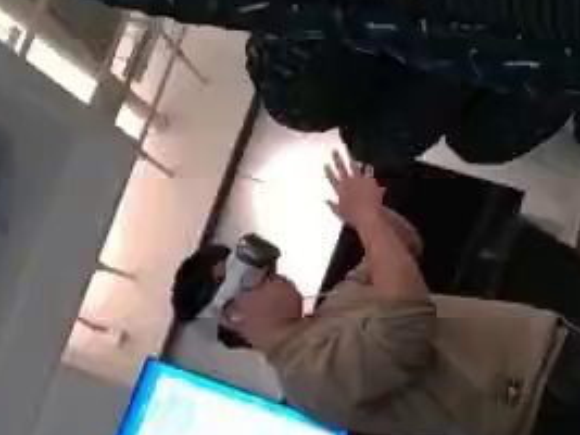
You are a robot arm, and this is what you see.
**Question:** Locate a person with one point.
**Answer:** column 413, row 346

**Question:** Estimate the distance between the camera and point column 457, row 344. (in m)
**Answer:** Somewhere near 1.28 meters.

